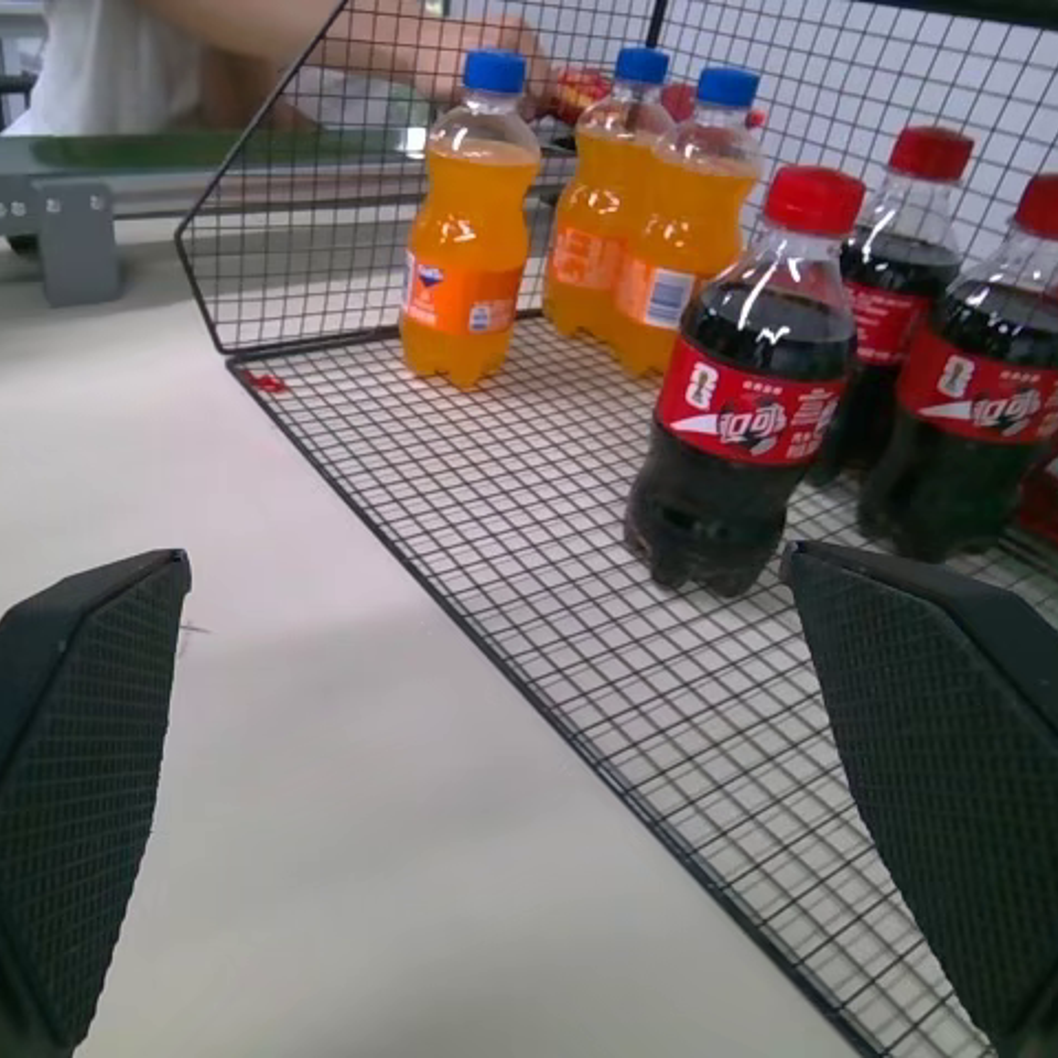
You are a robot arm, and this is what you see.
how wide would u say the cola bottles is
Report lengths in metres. Side to side, the width of the cola bottles is about 0.067 m.
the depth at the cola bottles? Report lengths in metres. The distance between the lens and the cola bottles is 0.324 m.
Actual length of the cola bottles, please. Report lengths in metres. The physical length of the cola bottles comes to roughly 0.158 m.
